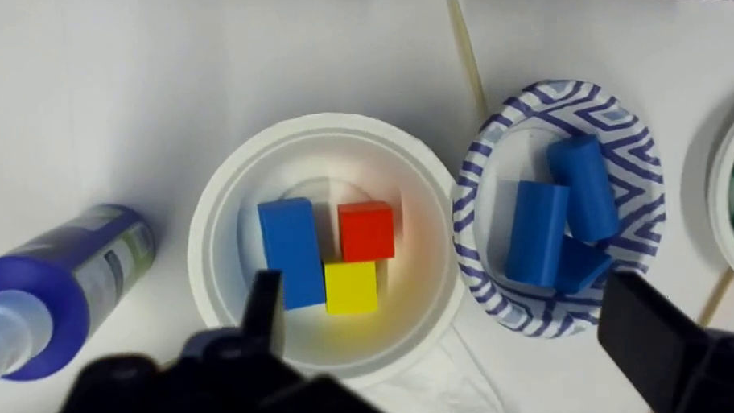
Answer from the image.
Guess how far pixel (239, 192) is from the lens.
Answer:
35.0 centimetres.
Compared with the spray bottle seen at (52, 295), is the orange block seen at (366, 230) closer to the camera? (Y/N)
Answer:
N.
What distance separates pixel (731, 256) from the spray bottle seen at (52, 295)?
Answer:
40.9 centimetres.
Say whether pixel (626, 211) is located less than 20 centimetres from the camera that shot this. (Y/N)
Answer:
N.
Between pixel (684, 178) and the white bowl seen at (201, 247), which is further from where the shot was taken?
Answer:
Pixel (684, 178).
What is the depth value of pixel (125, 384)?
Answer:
9.9 centimetres.
